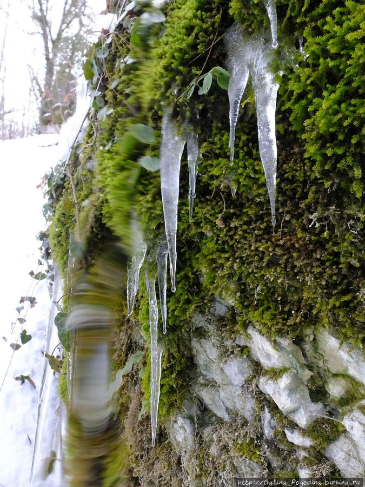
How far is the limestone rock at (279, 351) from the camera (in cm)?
47.2
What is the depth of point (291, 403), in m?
0.465
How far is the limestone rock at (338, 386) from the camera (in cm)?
45.0
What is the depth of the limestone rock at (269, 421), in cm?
50.0
